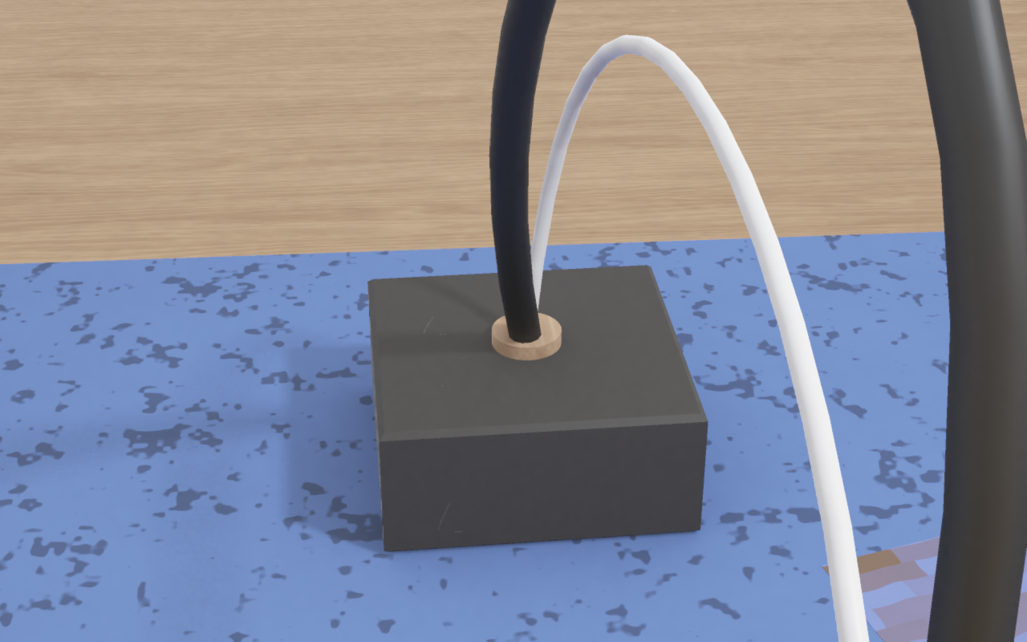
Measure the straight-line distance from pixel column 556, row 429 to pixel column 728, row 202. Use a full sentence. A string stretched from pixel column 556, row 429 to pixel column 728, row 202 would measure 2274 millimeters.
distance camera pixel column 939, row 397
Tell me briefly. Pixel column 939, row 397 sits 640 millimeters from the camera.
Distance of pixel column 556, row 429 from the lens? Use a full sentence. From the lens, pixel column 556, row 429 is about 540 millimeters away.
What's the distance from my viewpoint to pixel column 704, row 397? Use a full sentence. The camera's distance to pixel column 704, row 397 comes out to 639 millimeters.
Which is the more distant of pixel column 707, row 385 and pixel column 728, row 202? Use a full sentence. Between pixel column 707, row 385 and pixel column 728, row 202, the object deeper in the scene is pixel column 728, row 202.
How far from the camera would you say pixel column 677, row 387 is? Use a full sentence. The camera's distance to pixel column 677, row 387 comes out to 558 millimeters.
